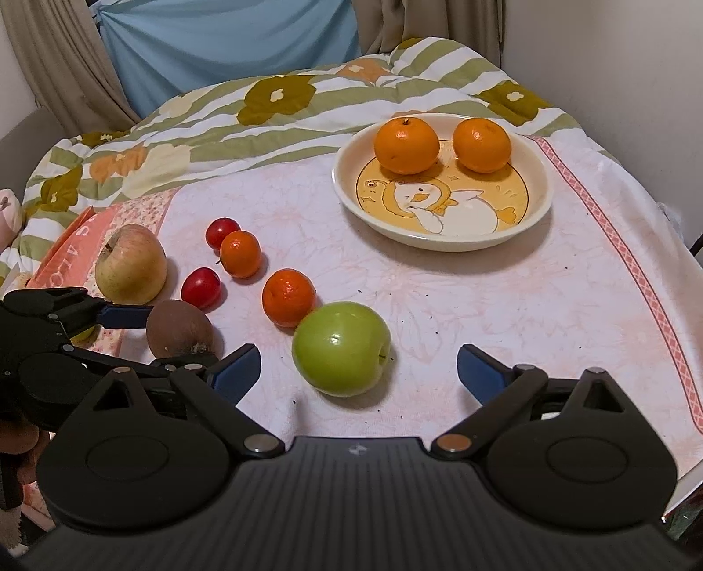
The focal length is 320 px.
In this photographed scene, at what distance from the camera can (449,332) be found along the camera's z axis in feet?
0.676

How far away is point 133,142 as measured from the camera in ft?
3.140

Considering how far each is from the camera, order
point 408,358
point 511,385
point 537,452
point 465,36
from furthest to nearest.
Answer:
point 465,36
point 408,358
point 511,385
point 537,452

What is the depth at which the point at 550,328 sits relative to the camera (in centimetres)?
19.4

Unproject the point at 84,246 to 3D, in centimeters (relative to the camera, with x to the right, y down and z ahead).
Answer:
(-36.0, -3.1, 32.3)

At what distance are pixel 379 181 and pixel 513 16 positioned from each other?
50.42 inches

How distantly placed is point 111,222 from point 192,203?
14.3 centimetres

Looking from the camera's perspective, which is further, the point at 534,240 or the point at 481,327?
the point at 534,240

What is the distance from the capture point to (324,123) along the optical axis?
76.3 centimetres

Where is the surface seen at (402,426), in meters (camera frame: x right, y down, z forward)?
(0.027, 0.090, 0.172)

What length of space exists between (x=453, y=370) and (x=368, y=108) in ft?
2.408

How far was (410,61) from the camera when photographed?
974mm

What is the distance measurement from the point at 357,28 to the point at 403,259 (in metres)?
1.278

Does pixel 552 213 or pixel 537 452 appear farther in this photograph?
pixel 552 213

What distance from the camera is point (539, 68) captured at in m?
0.925

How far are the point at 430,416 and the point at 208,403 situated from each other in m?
0.141

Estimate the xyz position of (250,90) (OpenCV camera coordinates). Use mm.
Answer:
(-345, -589, 920)

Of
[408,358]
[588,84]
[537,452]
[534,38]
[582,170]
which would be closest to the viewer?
[537,452]

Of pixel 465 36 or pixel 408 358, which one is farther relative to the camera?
pixel 465 36

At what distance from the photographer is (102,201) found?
75.9cm

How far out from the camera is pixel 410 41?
987 mm

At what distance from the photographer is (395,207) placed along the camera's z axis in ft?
0.914

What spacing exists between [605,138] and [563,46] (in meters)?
0.354
